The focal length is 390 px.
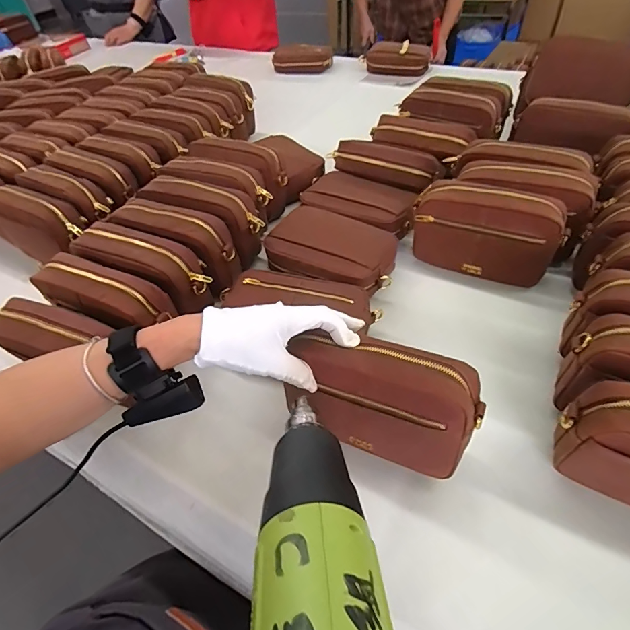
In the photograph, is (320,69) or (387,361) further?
(320,69)

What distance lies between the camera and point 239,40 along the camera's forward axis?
5.098 ft

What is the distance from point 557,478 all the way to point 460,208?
1.129 feet

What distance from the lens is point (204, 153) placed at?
0.698m

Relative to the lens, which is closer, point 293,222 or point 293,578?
point 293,578

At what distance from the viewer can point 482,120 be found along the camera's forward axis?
72.2cm

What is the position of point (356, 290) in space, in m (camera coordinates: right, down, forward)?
(0.056, -0.033, 0.532)

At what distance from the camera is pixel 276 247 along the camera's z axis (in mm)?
593

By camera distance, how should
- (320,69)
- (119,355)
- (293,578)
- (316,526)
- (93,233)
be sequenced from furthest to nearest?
(320,69), (93,233), (119,355), (316,526), (293,578)

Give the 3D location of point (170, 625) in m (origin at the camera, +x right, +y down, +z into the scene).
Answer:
(-0.145, 0.311, 0.393)

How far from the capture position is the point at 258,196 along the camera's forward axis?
644 millimetres

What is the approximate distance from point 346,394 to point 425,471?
0.375 feet

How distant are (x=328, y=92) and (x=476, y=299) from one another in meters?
0.954

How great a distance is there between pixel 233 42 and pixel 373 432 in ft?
5.659

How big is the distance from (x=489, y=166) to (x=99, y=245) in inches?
22.36

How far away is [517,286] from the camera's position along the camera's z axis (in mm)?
568

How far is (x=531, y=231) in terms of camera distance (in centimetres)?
49.8

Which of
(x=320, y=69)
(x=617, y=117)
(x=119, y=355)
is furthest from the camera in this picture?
(x=320, y=69)

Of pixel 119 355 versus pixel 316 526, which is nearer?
pixel 316 526

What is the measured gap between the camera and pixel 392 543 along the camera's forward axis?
0.371 meters

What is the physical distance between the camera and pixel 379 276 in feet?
1.813

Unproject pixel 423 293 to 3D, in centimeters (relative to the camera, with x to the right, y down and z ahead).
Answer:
(16.2, -3.3, 58.7)

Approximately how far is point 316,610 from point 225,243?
18.01 inches
